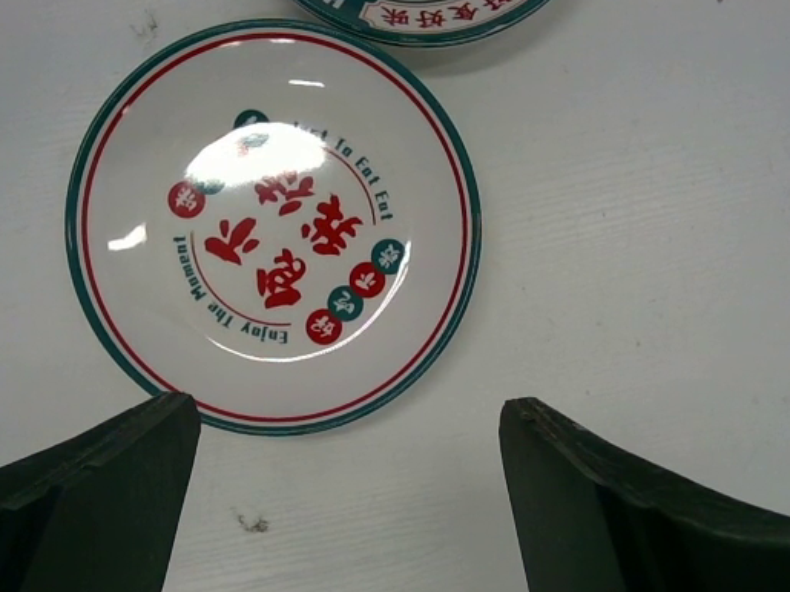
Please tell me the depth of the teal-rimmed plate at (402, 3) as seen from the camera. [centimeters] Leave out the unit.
30.4
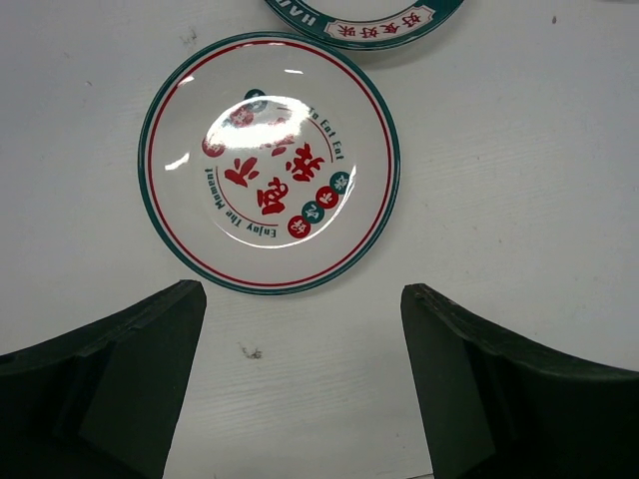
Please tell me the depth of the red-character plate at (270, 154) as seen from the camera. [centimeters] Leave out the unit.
31.1
